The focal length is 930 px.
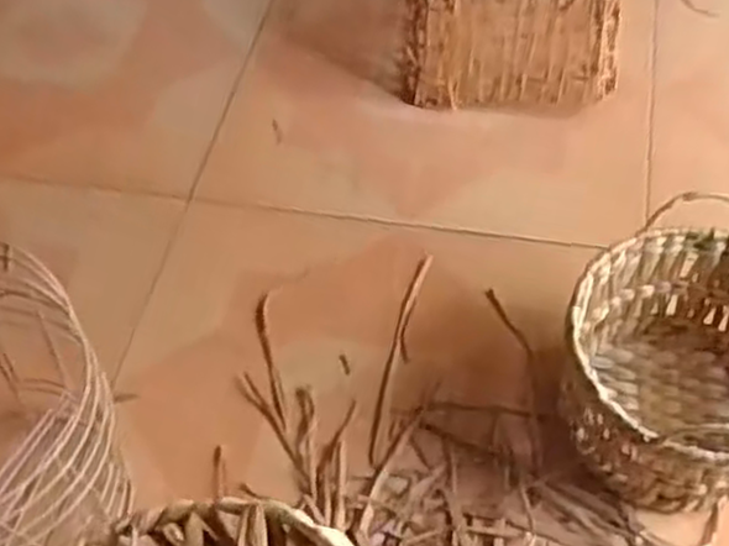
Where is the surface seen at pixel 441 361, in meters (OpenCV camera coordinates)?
(0.089, 0.102, 1.059)

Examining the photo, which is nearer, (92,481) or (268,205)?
(92,481)

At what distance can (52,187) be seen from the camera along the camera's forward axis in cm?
125.0

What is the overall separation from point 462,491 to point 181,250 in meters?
0.478

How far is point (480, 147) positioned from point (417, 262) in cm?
21.6

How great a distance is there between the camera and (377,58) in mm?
1361

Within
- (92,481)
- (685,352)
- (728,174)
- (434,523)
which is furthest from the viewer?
(728,174)

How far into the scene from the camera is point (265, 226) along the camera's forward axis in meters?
1.197

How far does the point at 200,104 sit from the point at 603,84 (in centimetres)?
55.7

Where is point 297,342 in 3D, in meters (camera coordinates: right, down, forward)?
(-0.078, 0.083, 1.085)

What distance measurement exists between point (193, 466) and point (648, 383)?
50.5 centimetres

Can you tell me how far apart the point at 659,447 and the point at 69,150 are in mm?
877

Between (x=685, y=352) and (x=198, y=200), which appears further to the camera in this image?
(x=198, y=200)

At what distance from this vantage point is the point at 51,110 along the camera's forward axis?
132.3 cm

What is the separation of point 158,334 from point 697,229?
61.4 centimetres

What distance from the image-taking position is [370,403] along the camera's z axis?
1.029 meters

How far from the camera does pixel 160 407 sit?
1.038 metres

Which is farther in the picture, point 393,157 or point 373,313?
point 393,157

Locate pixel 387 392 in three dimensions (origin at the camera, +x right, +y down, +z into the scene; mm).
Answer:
(26, 135, 1037)

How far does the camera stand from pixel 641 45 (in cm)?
138.8

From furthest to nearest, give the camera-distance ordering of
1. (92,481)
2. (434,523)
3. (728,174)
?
(728,174)
(434,523)
(92,481)

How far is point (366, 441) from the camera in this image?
99.7cm

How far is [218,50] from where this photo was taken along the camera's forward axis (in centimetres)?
139.2
